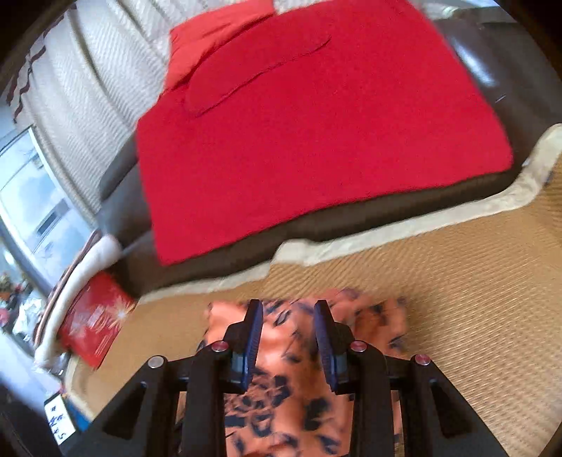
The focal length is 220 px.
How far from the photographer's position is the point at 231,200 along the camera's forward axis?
43.8 centimetres

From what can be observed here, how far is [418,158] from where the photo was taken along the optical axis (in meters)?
0.29

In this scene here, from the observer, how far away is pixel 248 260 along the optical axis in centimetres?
48.4

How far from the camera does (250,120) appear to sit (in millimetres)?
381

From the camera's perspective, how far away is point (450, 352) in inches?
5.85

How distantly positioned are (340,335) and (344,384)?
24 millimetres

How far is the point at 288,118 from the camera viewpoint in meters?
0.35

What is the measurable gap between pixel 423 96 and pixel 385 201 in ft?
0.71

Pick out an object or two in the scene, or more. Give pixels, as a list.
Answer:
- garment (285,397)
- white textured cover (81,88)

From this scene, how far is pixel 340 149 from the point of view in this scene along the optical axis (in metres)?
0.34

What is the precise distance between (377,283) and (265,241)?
253 millimetres

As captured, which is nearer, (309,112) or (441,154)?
(441,154)

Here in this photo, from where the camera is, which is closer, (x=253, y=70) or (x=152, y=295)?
(x=253, y=70)

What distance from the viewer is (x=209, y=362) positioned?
6.8cm

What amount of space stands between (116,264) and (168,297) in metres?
0.35

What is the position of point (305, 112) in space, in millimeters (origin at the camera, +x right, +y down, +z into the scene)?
(39, -243, 340)

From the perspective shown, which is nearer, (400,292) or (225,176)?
(400,292)

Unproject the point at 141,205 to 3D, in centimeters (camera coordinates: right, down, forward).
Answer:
(-45.7, -13.2, 58.3)
